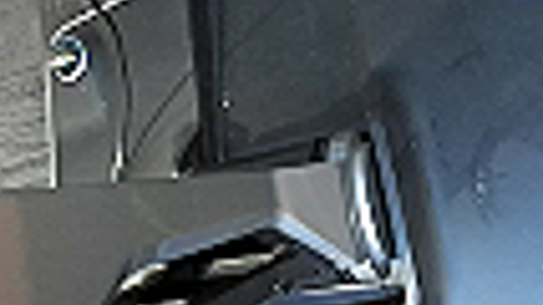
In camera coordinates, the spot at pixel 535,53 has a depth of 356 millimetres.
In camera coordinates, the spot at pixel 367,200 has a depth of 327 millimetres.
In camera coordinates, the spot at pixel 93,226 has a depth of 140 millimetres.
In camera coordinates, the spot at pixel 154,58 has a depth of 539 millimetres.
In camera coordinates, the spot at pixel 484,226 has a depth of 356 millimetres.
In camera coordinates, the spot at pixel 388,266 has a depth of 363 millimetres.
Looking through the camera, the spot at pixel 7,38 is about 1018 millimetres away.
